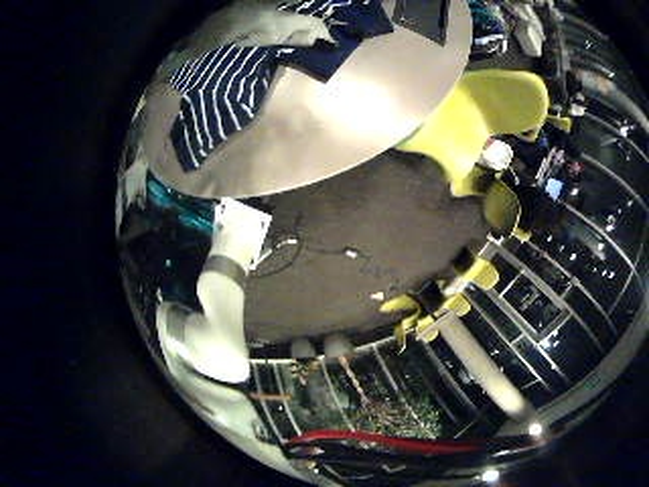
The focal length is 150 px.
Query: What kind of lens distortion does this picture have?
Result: strong fisheye distortion
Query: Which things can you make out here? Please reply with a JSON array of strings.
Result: ["pale rounded table", "striped cloth", "yellow chairs", "white curved object", "dark floor", "cable", "windows"]
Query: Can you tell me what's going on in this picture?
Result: A fisheye view shows a pale rounded table with dark blue and white striped cloth on it, yellow chairs nearby, and a dark floor with large windows beyond.
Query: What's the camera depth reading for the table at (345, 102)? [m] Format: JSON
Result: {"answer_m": 0.22}
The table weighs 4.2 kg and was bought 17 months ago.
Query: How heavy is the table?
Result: 4.2 kg
